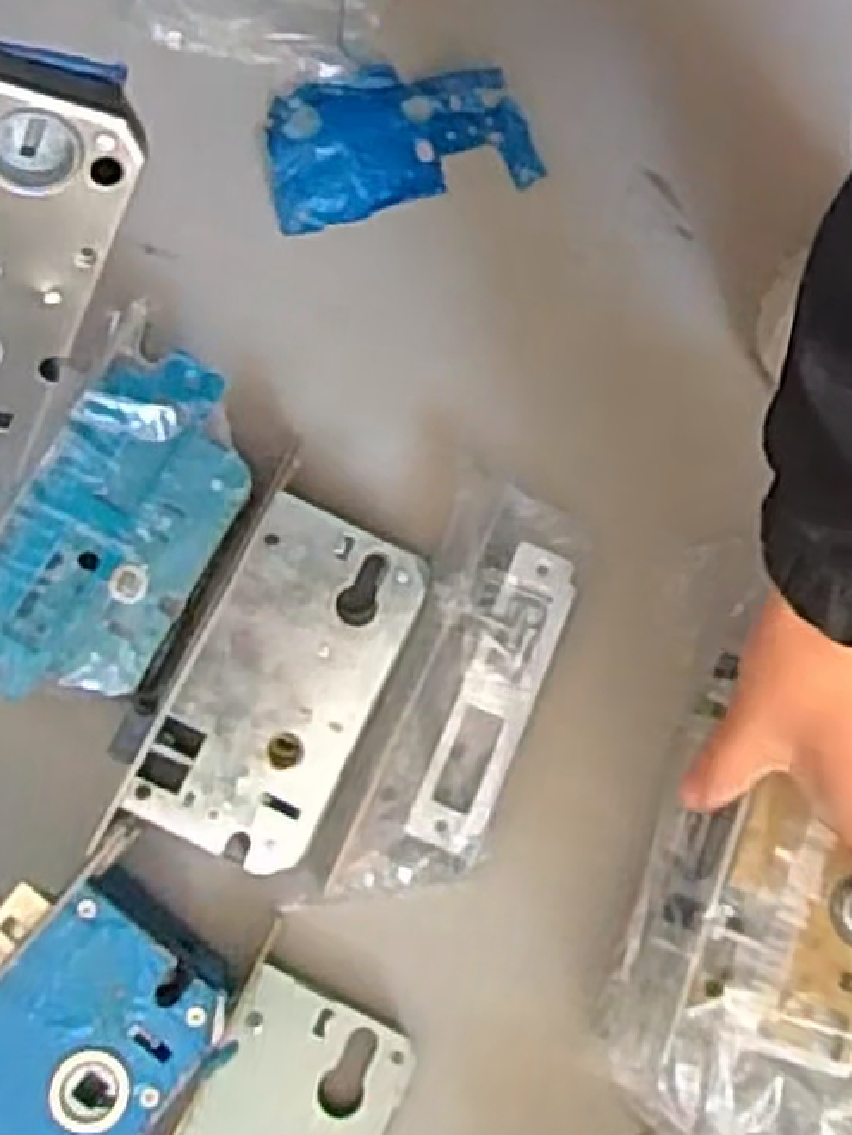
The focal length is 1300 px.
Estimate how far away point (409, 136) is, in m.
0.546
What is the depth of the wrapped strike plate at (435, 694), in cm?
47.9
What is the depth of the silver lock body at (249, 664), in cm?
46.4
